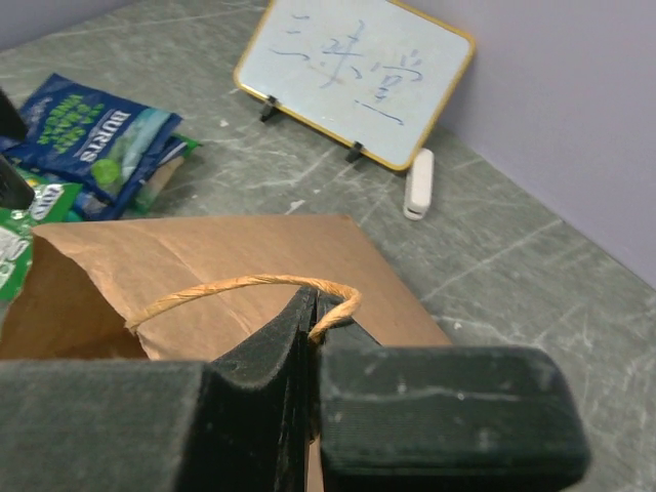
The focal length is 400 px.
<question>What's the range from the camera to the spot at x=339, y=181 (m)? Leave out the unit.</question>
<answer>0.578</answer>
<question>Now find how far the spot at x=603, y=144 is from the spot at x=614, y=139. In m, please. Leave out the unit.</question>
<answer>0.014</answer>
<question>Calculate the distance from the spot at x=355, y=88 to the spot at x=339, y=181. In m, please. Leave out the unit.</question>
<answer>0.136</answer>
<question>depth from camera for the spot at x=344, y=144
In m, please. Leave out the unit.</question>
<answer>0.591</answer>
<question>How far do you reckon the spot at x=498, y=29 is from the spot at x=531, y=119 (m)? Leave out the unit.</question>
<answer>0.127</answer>
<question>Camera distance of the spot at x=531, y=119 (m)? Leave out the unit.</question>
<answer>0.555</answer>
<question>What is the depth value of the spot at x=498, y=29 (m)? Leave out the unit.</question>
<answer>0.516</answer>
